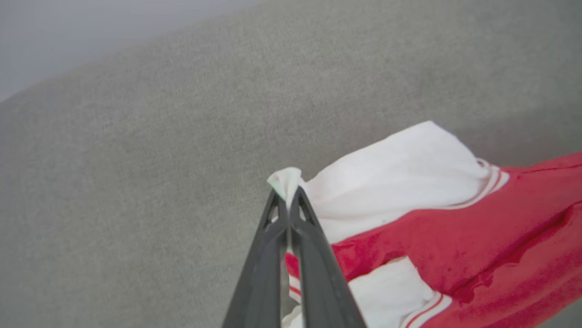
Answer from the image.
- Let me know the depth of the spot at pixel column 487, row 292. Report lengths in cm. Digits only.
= 20.1
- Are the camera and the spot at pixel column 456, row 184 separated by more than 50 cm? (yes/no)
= No
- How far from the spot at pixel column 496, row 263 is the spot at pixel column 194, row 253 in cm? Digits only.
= 30.0
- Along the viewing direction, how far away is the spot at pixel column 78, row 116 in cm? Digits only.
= 22.8
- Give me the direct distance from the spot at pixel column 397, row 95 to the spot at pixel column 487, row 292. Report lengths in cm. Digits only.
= 21.2
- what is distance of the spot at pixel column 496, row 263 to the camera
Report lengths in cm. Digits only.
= 21.0
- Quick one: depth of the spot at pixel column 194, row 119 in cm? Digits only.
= 22.5
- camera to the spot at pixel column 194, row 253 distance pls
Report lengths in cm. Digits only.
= 21.3
